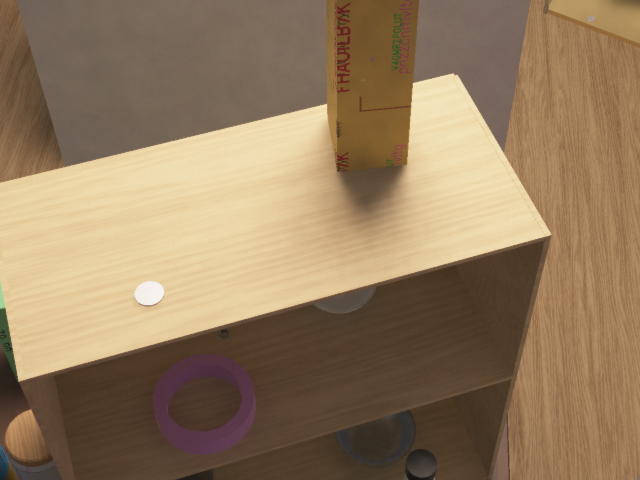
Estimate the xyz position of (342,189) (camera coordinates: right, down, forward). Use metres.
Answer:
(0.020, -0.045, 0.964)

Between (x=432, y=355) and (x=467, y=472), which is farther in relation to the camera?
(x=467, y=472)

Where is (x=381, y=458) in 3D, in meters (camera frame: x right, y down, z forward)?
(0.073, 0.260, 1.299)

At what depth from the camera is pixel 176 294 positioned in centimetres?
89.6

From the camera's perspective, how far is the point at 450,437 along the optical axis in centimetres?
132.0

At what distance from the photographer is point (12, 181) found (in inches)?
38.41

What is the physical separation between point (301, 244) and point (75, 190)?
0.21 meters

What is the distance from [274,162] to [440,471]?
49.6 cm

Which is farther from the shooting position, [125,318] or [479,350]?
[479,350]

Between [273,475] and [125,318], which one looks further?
[273,475]

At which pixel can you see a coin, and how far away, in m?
(149,293), 0.895 m

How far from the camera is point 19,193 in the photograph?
96.7 centimetres

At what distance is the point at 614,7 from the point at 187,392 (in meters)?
2.10

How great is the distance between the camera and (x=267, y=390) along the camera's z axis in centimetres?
110.1

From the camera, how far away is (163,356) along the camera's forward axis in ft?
3.70

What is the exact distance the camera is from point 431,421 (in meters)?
1.33

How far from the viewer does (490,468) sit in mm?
1268

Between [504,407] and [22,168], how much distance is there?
65.83 inches
